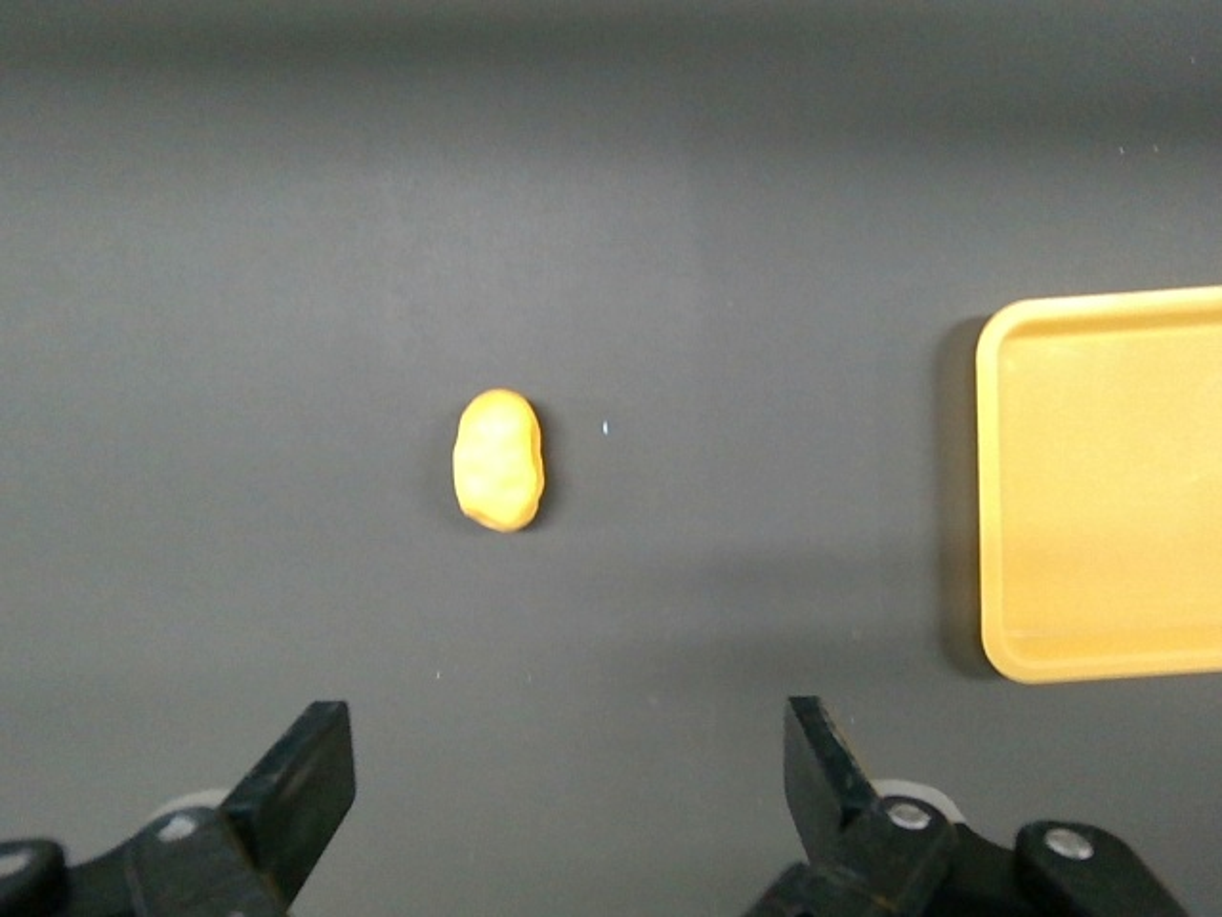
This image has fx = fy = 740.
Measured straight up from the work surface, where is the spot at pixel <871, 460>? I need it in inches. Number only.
0.0
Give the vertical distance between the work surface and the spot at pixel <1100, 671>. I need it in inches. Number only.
1.0
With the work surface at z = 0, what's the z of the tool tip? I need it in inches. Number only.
14.5
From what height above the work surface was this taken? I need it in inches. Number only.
20.7
